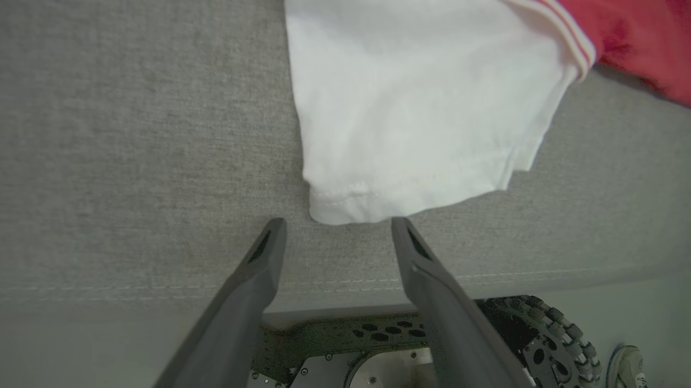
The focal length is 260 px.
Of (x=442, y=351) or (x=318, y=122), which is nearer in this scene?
(x=442, y=351)

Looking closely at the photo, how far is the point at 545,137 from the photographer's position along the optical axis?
14.2 cm

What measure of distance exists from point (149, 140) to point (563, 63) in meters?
0.177

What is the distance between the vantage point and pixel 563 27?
0.361 feet

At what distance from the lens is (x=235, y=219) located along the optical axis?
10.7 cm

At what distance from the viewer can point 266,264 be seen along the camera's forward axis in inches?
3.15

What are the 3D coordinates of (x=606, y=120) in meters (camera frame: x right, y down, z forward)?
(0.155, -0.051, 0.151)

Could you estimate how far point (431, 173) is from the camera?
11.2 centimetres

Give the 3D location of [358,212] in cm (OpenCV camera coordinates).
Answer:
(0.5, 0.3, 10.7)

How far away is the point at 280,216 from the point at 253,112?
0.139 ft

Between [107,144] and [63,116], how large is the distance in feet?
0.045

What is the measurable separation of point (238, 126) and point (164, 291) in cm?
7.5

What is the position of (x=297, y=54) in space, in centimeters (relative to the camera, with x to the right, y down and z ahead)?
(-1.7, -5.4, 9.3)

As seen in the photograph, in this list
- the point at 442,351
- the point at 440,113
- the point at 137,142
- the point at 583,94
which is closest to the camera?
the point at 442,351

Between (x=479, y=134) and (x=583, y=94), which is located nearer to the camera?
(x=479, y=134)

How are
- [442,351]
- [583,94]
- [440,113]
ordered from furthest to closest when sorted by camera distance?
[583,94] → [440,113] → [442,351]

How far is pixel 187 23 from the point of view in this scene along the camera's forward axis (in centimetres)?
8.3

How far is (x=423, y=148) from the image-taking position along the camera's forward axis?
0.362ft

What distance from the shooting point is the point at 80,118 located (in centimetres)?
8.0

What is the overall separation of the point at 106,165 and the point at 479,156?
14.7 centimetres

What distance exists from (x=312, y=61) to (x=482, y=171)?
0.288 ft

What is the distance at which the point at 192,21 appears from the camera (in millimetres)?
83

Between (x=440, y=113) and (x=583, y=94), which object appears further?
(x=583, y=94)
